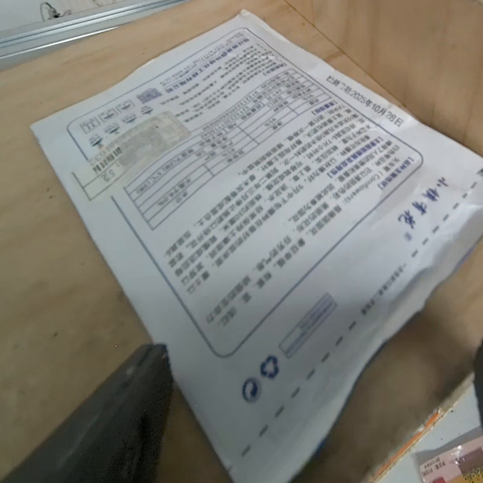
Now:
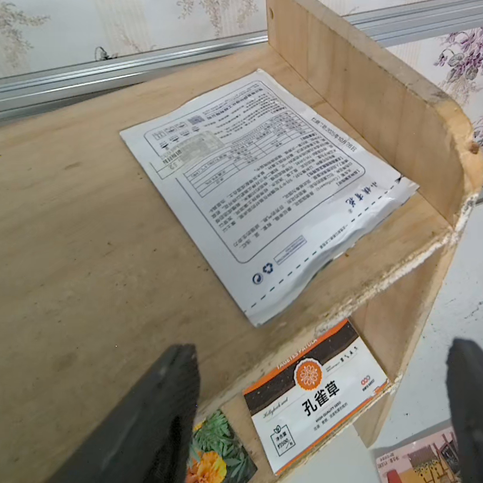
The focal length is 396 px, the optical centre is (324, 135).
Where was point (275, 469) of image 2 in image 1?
out of view
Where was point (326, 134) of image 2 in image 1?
[352, 101]
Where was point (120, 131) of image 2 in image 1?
[32, 122]
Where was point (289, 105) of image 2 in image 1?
[291, 60]
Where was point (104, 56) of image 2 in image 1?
[53, 15]
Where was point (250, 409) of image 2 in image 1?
hidden
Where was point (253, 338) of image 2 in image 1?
out of view
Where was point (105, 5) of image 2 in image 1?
out of view
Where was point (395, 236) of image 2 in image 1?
[480, 285]
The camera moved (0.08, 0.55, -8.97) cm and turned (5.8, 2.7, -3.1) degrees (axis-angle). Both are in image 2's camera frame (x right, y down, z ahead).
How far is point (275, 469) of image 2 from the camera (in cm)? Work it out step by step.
Same point in image 1: out of view, so can't triangulate
Estimated depth ≈ 29.8 cm
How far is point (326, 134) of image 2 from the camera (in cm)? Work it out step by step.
Same point in image 1: (352, 101)
Lens distortion: small
Corrected for the turn = (352, 101) rotated by (-5.8, -2.7, 3.1) degrees = (334, 142)
Disparity in x = 334 - 326 = 8 px, too small to triangulate
Estimated depth ≈ 23.9 cm
